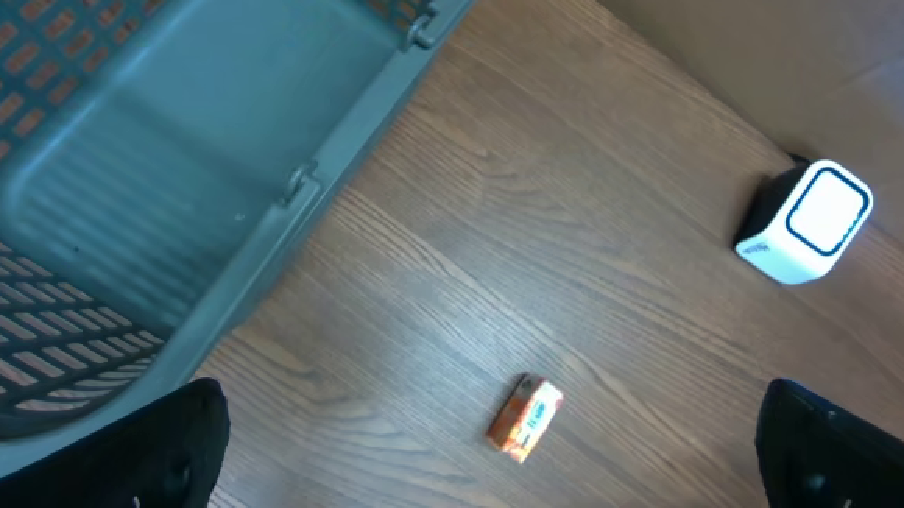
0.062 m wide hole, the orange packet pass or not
Yes
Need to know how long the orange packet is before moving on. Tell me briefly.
Somewhere around 0.073 m.
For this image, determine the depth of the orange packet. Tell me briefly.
Roughly 0.466 m.
